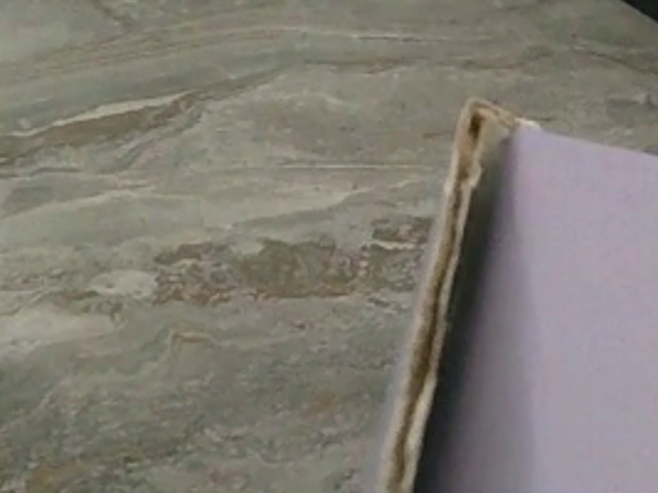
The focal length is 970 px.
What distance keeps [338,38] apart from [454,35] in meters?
0.06

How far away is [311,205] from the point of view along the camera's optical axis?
314mm

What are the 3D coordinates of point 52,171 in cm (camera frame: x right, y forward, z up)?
(-8.5, 30.6, 2.3)

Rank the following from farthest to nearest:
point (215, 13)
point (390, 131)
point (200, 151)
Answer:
1. point (215, 13)
2. point (390, 131)
3. point (200, 151)

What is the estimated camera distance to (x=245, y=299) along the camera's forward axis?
0.889 feet

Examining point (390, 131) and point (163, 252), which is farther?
point (390, 131)

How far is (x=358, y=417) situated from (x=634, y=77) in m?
0.27

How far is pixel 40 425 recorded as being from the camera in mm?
224

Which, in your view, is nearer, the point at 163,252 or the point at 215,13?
the point at 163,252

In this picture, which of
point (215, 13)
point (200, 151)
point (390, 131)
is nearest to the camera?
point (200, 151)

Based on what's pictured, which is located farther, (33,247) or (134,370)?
(33,247)

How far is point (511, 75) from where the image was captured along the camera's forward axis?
0.42 metres

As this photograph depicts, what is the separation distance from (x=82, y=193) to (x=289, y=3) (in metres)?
0.18

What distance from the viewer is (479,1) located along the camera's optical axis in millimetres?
481

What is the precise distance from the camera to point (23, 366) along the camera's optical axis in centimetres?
23.8

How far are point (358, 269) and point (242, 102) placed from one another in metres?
0.10

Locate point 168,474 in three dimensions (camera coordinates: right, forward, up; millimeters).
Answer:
(-36, 219, -52)

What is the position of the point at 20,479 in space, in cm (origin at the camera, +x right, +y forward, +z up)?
(-6.7, 21.1, -5.1)

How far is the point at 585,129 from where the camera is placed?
38.8cm

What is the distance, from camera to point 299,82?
37.9 cm

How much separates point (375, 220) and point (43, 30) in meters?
0.16

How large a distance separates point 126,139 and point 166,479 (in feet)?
0.47

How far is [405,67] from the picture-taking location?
40.5cm
